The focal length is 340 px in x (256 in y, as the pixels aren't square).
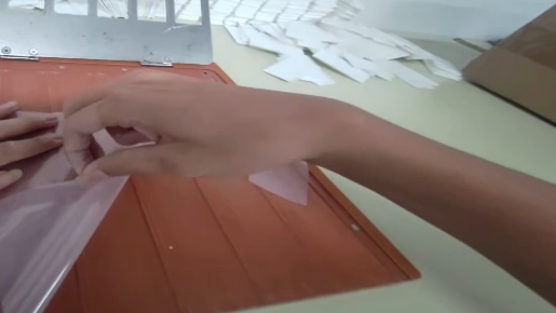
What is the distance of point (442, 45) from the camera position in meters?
0.95

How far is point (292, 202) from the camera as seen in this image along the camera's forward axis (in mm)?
294

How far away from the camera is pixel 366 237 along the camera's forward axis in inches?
12.09

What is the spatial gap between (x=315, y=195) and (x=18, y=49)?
28.5 cm

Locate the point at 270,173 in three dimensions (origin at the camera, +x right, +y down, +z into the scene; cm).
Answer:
(-0.5, 1.7, 30.1)

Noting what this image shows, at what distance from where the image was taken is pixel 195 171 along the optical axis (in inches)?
6.78

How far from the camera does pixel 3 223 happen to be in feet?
0.53

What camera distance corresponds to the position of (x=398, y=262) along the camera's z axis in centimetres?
30.3

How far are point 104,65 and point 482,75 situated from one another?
1.947 feet

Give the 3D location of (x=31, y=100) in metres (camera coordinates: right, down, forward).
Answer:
(-0.174, -0.043, 0.222)

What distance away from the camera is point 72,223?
18.0 centimetres

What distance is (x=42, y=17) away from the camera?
247mm

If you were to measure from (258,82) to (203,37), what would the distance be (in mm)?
100

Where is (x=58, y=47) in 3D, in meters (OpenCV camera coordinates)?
(-0.182, -0.123, 0.263)

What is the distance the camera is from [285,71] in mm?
487
